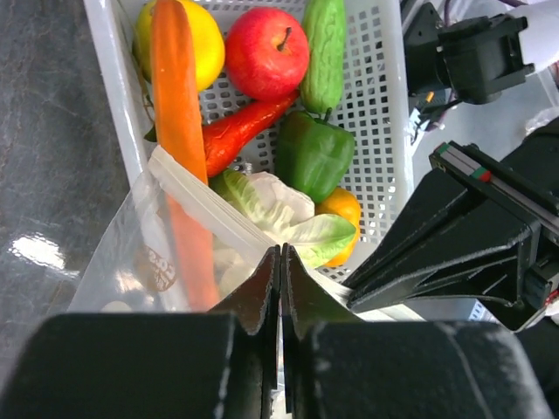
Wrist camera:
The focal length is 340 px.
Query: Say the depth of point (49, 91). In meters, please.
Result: 0.28 m
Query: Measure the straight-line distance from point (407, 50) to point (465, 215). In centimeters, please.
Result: 38 cm
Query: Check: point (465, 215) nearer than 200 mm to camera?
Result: yes
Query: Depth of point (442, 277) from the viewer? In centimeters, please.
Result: 17 cm
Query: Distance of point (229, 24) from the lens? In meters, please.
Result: 0.34 m
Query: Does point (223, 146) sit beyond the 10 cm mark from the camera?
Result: yes
